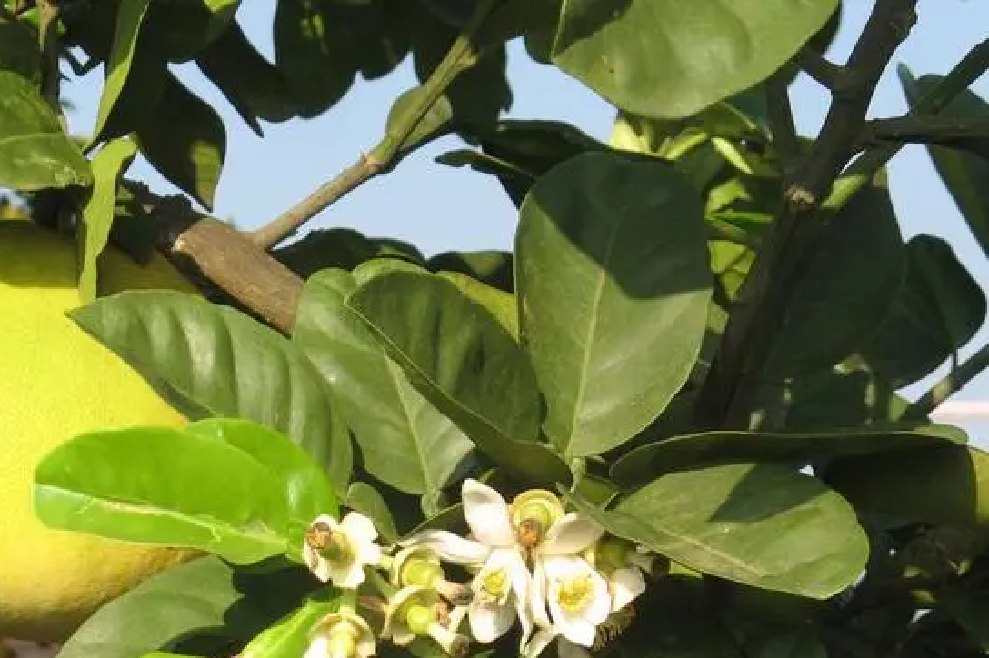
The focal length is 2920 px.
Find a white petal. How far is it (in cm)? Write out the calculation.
Pixel: (449, 548)
Opposite edges: (400, 540), (488, 557)
Span in pixels = √((488 − 400)² + (557 − 540)²) = 90 px
Physical span ≈ 2.8 cm
Distance from the camera = focal length × physical span / span in pixels = 2920 × 2.8 / 90 = 90.8 cm
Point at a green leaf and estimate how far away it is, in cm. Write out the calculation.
Pixel: (775, 446)
Opposite edges: (611, 468), (960, 431)
Span in pixels = √((960 − 611)² + (468 − 431)²) = 351 px
Physical span ≈ 11.7 cm
Distance from the camera = focal length × physical span / span in pixels = 2920 × 11.7 / 351 = 97.3 cm
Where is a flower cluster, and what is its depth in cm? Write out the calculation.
Pixel: (489, 604)
Opposite edges: (315, 629), (649, 557)
Span in pixels = √((649 − 315)² + (629 − 557)²) = 342 px
Physical span ≈ 10.9 cm
Distance from the camera = focal length × physical span / span in pixels = 2920 × 10.9 / 342 = 93.1 cm
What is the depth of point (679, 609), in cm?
101.8
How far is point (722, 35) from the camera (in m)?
0.880
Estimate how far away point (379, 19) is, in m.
1.530
